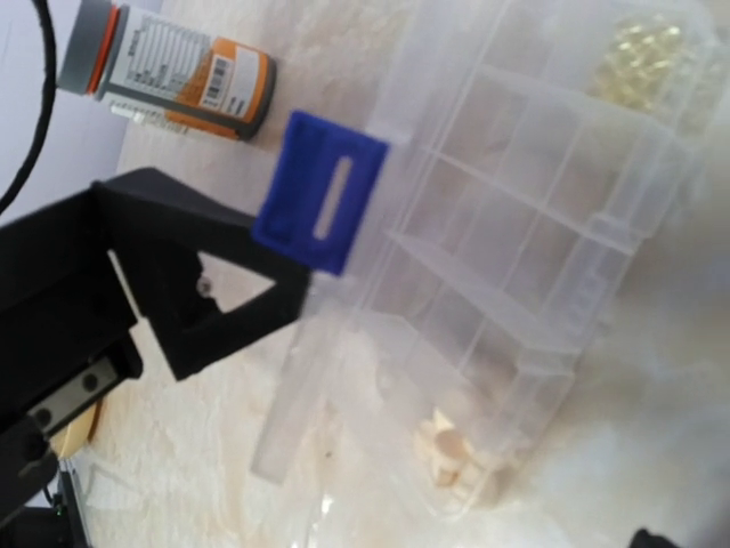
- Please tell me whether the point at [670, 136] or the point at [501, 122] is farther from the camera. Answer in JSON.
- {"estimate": "point at [501, 122]"}
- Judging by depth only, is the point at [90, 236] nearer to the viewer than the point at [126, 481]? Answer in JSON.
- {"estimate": true}
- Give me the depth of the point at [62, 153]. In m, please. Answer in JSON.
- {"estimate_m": 0.701}
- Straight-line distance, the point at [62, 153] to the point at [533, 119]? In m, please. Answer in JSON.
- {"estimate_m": 0.712}
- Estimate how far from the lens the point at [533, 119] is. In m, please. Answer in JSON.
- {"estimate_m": 0.148}
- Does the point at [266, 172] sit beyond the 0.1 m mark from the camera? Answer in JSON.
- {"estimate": true}
